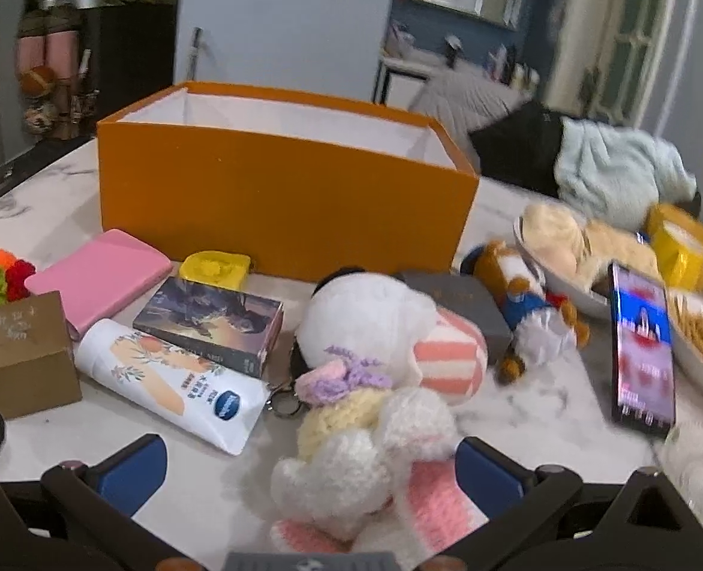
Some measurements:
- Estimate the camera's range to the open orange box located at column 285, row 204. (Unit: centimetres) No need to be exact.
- approx. 33 cm
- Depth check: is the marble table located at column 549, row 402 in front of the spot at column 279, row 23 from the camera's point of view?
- yes
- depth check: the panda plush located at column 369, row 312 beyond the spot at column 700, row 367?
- no
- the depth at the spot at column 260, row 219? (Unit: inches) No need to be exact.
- approx. 13 in
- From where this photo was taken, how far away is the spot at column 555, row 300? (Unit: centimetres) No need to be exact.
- approx. 33 cm
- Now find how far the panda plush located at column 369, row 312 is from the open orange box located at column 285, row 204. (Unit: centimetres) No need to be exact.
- approx. 13 cm
